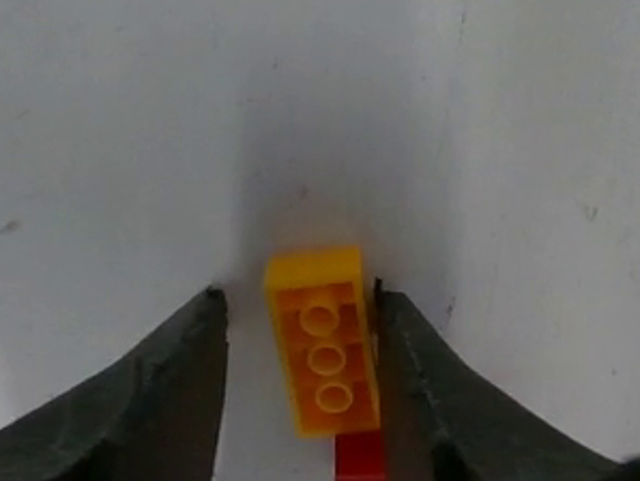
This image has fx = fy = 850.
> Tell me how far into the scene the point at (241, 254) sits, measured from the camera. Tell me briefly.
Measured from the camera, the point at (241, 254) is 14.6 centimeters away.
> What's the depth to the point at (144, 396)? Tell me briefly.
Relative to the camera, the point at (144, 396) sits at a depth of 9.7 centimeters.
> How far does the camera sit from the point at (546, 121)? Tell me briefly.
The point at (546, 121) lies at roughly 13.4 centimeters from the camera.
